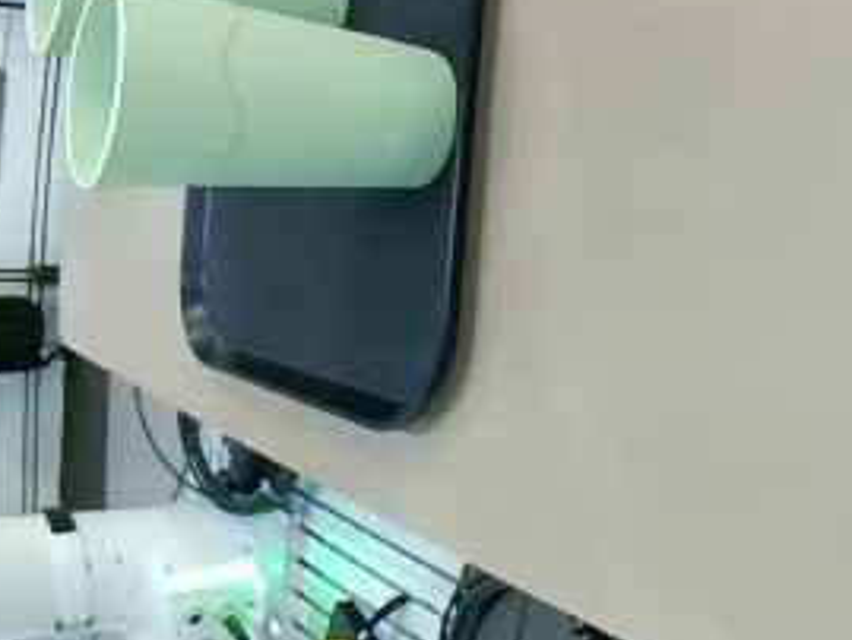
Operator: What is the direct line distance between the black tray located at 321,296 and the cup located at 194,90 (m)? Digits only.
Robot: 0.205
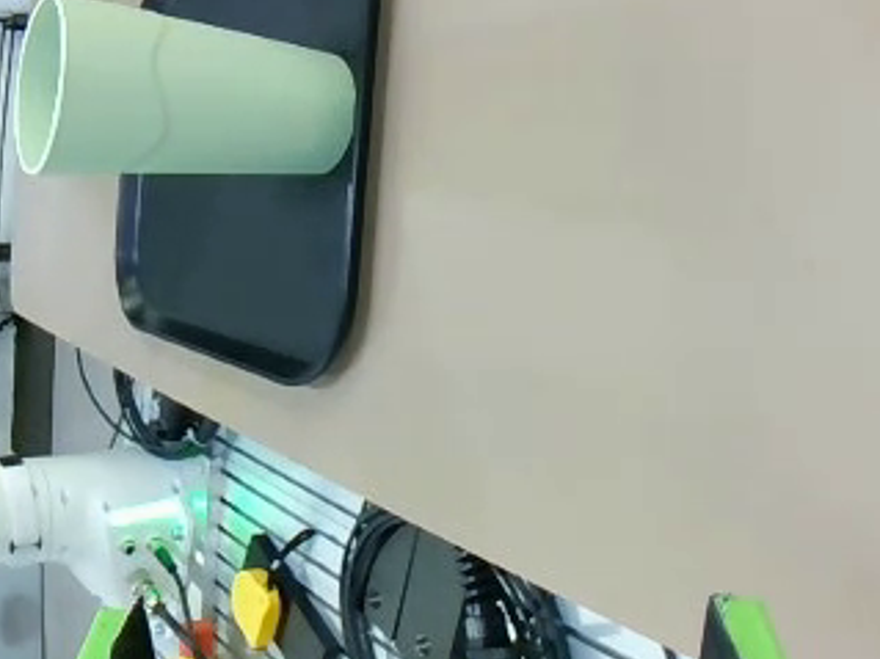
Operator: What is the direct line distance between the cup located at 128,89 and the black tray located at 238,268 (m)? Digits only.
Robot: 0.204
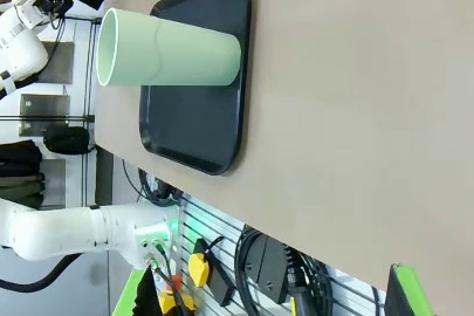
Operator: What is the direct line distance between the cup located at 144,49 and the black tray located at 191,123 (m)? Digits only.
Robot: 0.203
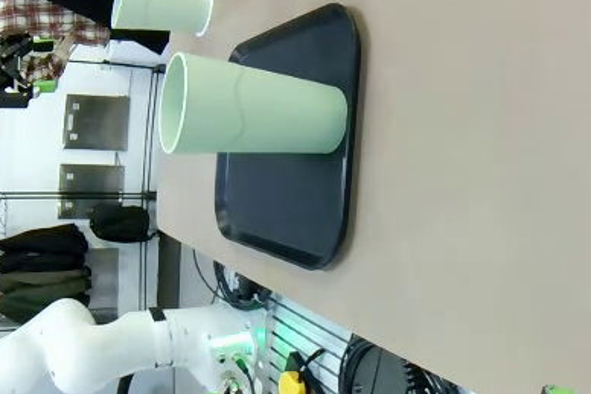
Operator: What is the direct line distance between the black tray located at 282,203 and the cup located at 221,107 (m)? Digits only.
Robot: 0.203
